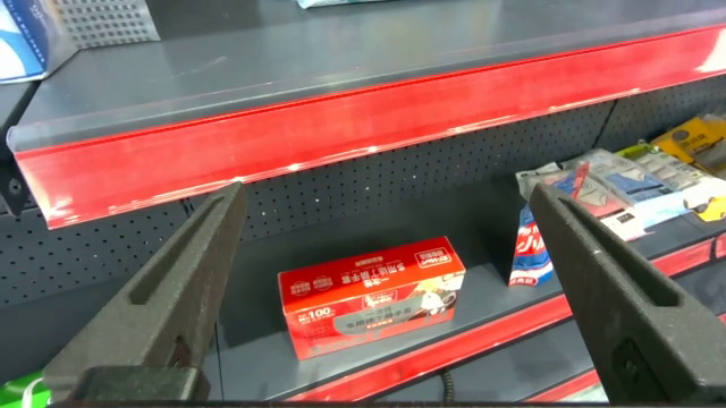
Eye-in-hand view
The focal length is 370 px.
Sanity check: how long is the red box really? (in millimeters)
It comes to about 235 mm.
